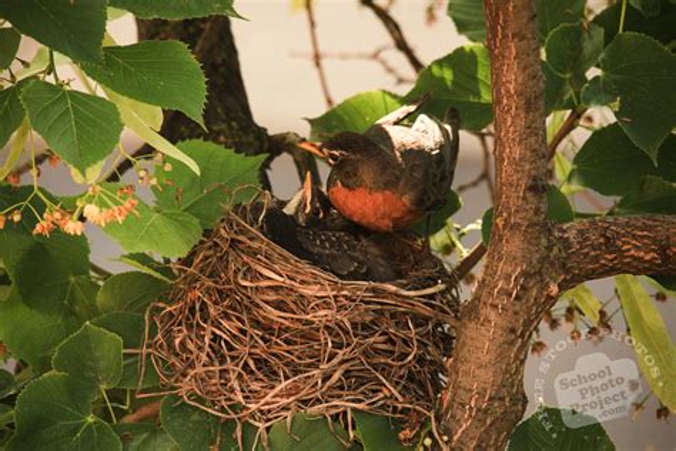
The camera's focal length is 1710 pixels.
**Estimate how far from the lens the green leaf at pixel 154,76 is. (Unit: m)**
~1.08 meters.

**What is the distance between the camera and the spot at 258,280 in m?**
~1.24 meters.

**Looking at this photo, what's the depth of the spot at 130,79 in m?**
~1.07 meters.

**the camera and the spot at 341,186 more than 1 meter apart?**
Yes.

